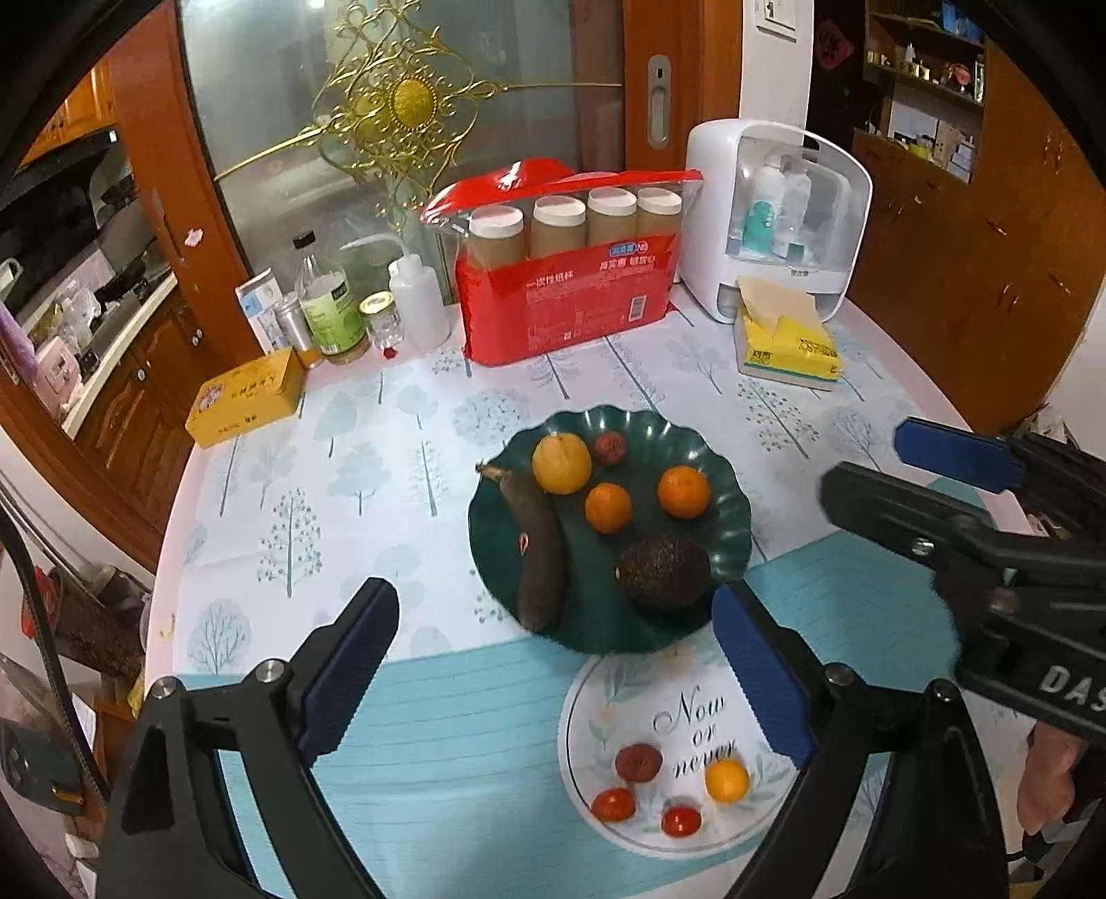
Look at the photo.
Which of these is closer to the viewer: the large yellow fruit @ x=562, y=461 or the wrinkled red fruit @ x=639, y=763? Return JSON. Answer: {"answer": "wrinkled red fruit"}
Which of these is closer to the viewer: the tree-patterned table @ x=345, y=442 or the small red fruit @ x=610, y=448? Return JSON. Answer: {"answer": "small red fruit"}
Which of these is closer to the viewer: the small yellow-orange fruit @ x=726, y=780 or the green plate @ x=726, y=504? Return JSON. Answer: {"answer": "small yellow-orange fruit"}
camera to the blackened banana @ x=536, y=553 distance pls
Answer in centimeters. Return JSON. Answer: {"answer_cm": 32.1}
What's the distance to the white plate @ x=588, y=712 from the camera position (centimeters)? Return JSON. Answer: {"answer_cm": 27.7}
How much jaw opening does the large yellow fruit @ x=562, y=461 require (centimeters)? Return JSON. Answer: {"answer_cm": 5.2}
